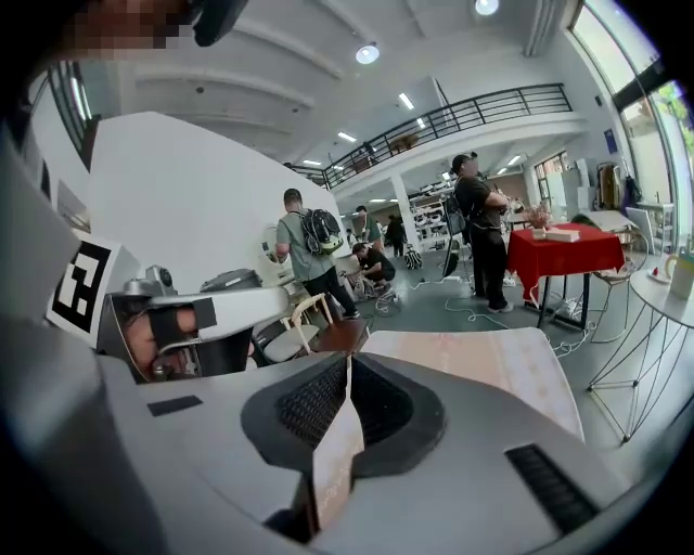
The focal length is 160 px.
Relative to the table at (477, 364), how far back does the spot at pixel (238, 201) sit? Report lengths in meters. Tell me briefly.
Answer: 1.57 m, approximately.
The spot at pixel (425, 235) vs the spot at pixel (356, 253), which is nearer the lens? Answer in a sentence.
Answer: It looks like the spot at pixel (356, 253) is nearer.
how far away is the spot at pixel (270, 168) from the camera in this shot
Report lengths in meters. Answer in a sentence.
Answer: That's 2.37 m.
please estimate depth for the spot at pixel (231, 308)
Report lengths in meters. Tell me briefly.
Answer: Depth: 0.10 m.
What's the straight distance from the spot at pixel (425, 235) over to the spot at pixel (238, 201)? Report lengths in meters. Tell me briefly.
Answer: About 4.92 m.
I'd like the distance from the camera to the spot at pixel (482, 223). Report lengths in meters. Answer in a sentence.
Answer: That's 1.22 m.
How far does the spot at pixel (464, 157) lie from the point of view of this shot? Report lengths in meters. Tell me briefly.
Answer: About 1.23 m from the camera.
